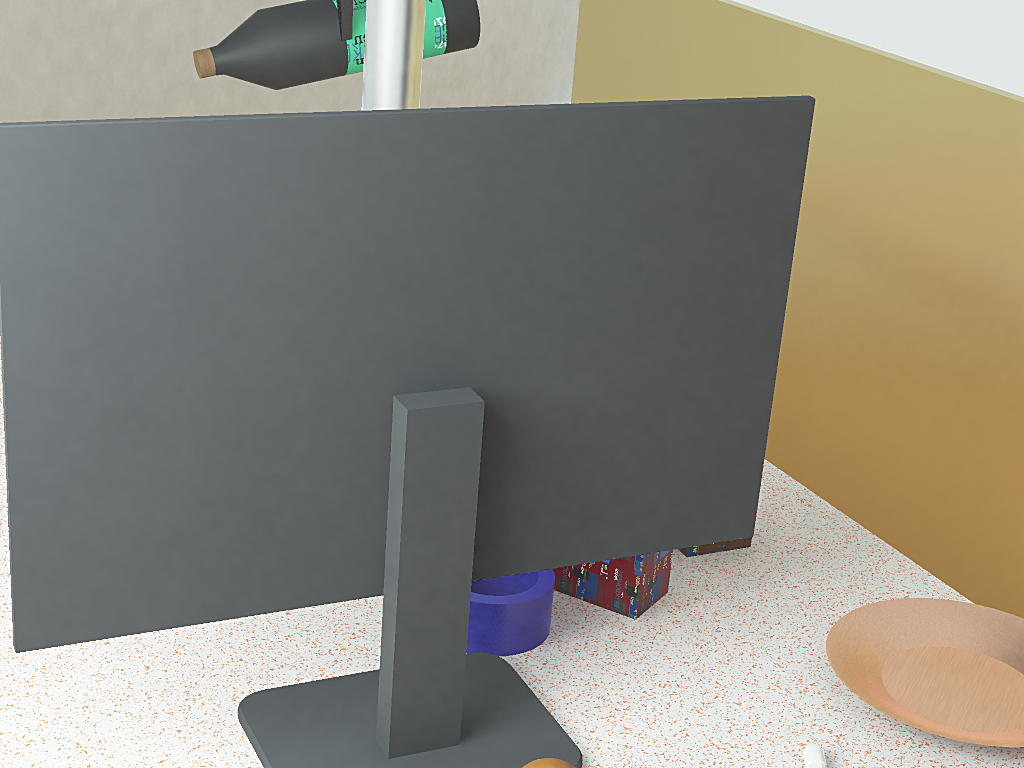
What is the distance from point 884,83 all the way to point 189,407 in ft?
3.975

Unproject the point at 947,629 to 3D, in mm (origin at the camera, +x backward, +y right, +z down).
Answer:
(-1452, 367, 207)

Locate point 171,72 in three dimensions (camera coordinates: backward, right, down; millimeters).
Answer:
(-4874, -963, -881)

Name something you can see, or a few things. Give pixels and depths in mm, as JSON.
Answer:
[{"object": "plate", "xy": [936, 666], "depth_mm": 1408}]

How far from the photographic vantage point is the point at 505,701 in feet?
4.271

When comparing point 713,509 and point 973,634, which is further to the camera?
point 973,634

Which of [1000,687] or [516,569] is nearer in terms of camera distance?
[516,569]

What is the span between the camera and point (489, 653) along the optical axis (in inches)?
54.24

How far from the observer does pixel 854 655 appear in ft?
4.581

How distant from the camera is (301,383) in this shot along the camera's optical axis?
1.110 metres

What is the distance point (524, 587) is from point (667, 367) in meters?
0.297

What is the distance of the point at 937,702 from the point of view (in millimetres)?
1357

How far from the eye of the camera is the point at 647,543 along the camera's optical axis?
128.2cm

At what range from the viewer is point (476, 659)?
1.354 metres

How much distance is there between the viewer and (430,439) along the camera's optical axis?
1136 mm

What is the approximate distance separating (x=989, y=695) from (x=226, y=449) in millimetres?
657

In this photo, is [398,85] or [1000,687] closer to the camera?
[1000,687]

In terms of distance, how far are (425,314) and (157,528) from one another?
22.1 centimetres
